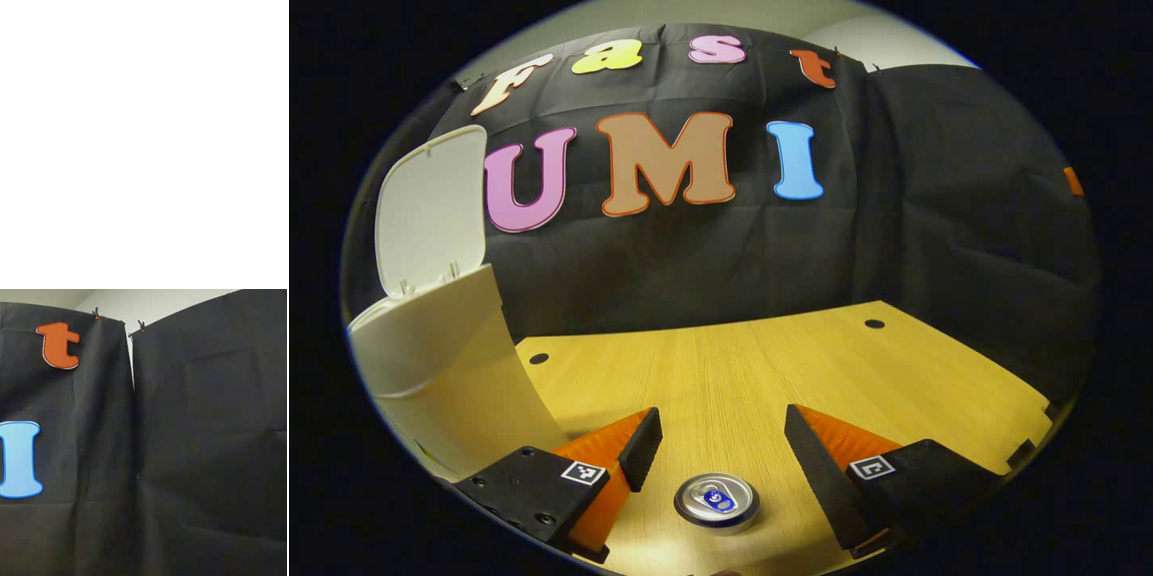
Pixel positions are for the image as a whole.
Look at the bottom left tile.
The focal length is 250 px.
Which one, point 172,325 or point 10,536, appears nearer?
point 10,536

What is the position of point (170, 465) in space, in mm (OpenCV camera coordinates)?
(100, 128, 899)

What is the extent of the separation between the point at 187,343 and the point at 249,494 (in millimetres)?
632

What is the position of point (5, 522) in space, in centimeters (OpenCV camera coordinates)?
(-44.0, 32.3, 66.6)

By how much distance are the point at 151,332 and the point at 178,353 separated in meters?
0.205

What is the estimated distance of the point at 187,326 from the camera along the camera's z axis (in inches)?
36.67

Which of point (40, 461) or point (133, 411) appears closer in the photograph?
point (40, 461)

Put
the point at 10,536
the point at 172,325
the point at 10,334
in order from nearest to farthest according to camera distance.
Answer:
the point at 10,536 < the point at 10,334 < the point at 172,325

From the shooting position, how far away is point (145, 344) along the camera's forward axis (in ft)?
3.503

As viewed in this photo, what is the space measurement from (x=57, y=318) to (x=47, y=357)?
26.6 cm

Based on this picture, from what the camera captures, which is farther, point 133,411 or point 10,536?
point 133,411

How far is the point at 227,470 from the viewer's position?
2.455 ft

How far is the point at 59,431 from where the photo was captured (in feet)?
2.811

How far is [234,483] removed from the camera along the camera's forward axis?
0.721 metres

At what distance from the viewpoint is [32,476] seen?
0.760m

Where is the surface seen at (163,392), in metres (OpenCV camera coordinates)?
(0.084, -0.177, 0.976)

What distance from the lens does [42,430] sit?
820 millimetres

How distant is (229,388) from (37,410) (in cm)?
65.9

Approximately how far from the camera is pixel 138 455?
1.009m

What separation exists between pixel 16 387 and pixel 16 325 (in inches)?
13.53

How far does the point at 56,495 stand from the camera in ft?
2.579

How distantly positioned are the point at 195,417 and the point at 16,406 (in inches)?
24.14

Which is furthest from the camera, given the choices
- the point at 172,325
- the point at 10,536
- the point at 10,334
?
the point at 172,325
